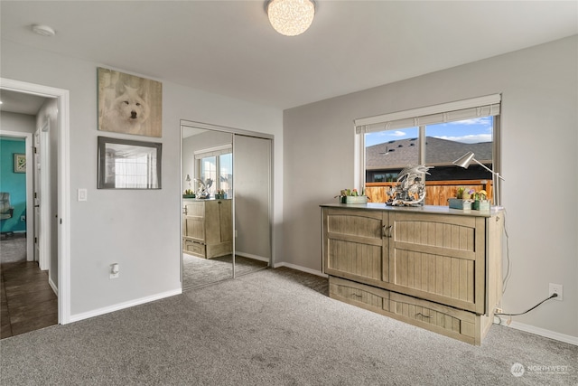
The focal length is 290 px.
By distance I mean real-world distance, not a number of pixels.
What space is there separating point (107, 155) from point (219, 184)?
1.33 meters

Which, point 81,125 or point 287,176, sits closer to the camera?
point 81,125

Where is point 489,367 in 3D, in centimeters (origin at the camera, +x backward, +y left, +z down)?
(-196, -136, 118)

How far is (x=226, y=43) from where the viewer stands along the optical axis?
93.4 inches

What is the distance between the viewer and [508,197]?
2.56 m

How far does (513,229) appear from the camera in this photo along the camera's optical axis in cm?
253

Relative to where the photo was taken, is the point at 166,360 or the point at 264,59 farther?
the point at 264,59

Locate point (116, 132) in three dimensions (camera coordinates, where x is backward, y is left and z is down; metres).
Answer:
(-2.86, 1.71, -0.60)

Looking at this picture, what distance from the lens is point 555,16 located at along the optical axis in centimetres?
199

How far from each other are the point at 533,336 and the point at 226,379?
96.4 inches

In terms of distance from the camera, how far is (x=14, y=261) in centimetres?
471

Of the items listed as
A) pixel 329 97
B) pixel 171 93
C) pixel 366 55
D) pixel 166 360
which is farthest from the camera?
pixel 329 97

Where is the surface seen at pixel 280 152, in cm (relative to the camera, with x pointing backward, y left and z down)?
(-449, 13, -63)

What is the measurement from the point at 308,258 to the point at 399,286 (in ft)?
5.71

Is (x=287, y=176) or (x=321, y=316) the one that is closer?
(x=321, y=316)

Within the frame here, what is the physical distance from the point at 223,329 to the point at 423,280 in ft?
5.76

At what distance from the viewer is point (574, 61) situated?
2.24 m

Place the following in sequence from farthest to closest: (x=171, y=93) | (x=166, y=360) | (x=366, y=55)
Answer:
(x=171, y=93) → (x=366, y=55) → (x=166, y=360)

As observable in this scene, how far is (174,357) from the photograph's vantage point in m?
2.06

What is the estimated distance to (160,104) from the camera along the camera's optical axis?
10.3 feet

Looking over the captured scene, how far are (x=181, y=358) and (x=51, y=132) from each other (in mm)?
3056

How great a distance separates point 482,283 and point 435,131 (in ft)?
5.26

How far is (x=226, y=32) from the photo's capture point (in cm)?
220
